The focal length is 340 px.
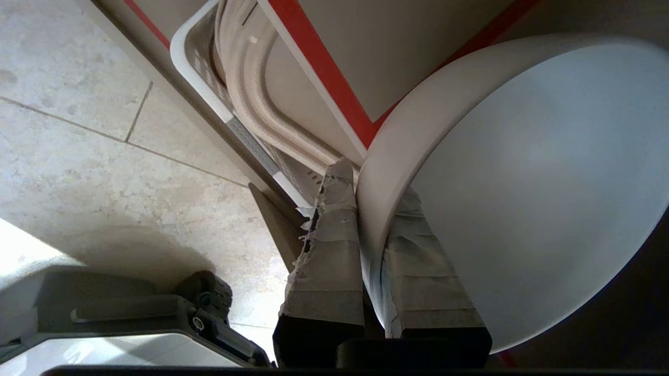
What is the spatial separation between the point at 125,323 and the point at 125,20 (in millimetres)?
389

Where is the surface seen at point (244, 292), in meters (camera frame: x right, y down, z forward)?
(-0.206, 0.231, 0.788)

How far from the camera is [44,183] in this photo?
0.538m

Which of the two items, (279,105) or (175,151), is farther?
(175,151)

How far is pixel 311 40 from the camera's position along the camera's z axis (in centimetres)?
13.7

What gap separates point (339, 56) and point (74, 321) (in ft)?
1.619

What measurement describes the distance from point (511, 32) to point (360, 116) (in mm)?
94

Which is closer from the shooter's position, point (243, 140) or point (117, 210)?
point (243, 140)

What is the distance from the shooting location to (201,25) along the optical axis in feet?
0.993

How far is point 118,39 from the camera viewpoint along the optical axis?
408 millimetres

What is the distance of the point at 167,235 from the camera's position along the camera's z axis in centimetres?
65.7

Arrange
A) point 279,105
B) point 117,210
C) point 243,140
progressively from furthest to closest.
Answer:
point 117,210, point 243,140, point 279,105

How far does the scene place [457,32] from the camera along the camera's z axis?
0.167m

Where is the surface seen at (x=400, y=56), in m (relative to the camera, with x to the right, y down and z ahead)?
(0.031, -0.064, 0.160)

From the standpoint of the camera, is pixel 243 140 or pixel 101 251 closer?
pixel 243 140

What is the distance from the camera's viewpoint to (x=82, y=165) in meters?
0.550

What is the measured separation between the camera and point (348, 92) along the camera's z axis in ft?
0.503

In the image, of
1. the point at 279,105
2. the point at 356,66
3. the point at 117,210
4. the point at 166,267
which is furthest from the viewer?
the point at 166,267

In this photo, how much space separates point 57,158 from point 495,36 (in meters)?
0.628

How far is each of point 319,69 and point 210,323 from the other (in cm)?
52.0

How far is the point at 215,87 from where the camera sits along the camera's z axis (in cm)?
32.8

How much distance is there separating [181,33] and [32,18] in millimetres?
319

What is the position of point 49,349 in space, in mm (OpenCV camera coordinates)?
(-345, 191, 412)
